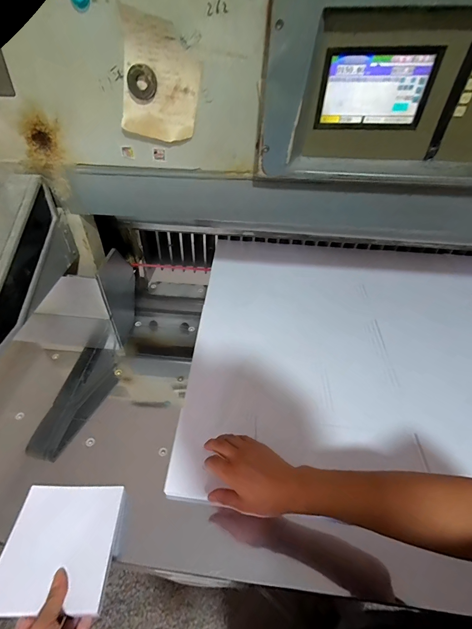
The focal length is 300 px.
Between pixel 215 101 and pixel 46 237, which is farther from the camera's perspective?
pixel 46 237

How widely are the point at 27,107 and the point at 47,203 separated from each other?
167 mm

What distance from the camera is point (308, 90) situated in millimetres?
480

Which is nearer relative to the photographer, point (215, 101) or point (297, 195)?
point (215, 101)

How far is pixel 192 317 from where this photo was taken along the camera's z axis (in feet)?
3.63

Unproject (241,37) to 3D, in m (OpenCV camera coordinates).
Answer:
(0.007, -0.414, 0.441)

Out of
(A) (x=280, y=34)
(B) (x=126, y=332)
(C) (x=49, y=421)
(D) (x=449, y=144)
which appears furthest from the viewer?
(B) (x=126, y=332)

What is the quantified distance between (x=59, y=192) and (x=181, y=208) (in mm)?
263

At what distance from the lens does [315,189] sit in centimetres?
59.6

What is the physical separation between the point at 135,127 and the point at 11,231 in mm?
293

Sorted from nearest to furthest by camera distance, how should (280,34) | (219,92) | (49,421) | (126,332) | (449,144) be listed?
1. (280,34)
2. (219,92)
3. (449,144)
4. (49,421)
5. (126,332)

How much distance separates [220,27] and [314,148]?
9.31 inches

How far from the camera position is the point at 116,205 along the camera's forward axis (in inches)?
26.36

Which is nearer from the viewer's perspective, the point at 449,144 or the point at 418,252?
the point at 449,144

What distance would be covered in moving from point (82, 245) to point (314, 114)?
573 mm

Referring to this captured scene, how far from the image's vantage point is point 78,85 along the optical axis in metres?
0.49

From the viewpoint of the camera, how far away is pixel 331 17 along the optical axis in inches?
16.49

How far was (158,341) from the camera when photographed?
3.686 ft

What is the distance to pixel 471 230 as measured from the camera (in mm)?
711

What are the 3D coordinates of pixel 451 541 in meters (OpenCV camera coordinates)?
(0.218, 0.232, 0.337)

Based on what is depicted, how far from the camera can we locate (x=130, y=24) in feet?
1.38

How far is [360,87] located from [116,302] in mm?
833

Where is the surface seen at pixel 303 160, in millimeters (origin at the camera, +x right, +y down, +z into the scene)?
(119, -278, 550)
